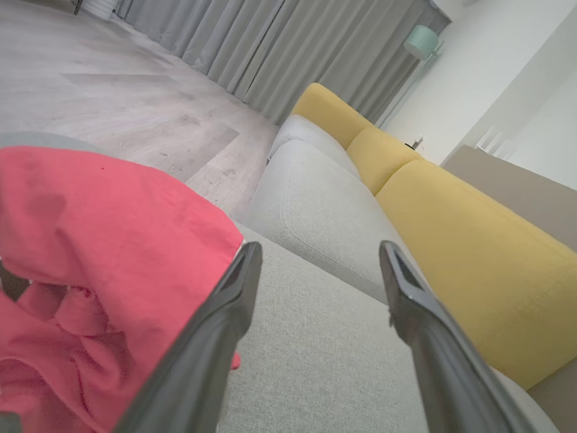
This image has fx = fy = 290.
[request] Checking: how far is point (425, 218) from my camera right now? Reply in plain English.
[reply] Measured from the camera, point (425, 218) is 114.7 centimetres away.
[request] Estimate how far from the lens point (58, 160) is. Reply in plain English.
[reply] In this image, the depth of point (58, 160) is roughly 18.8 centimetres.
[request] Could you estimate how far point (238, 141) is from the camera? Reply in plain English.
[reply] Point (238, 141) has a depth from the camera of 210.8 centimetres.
[request] Of point (274, 302) and point (183, 118), which one is farther from the camera? Reply in plain English.
[reply] Given point (183, 118) and point (274, 302), the farther one from the lens is point (183, 118).
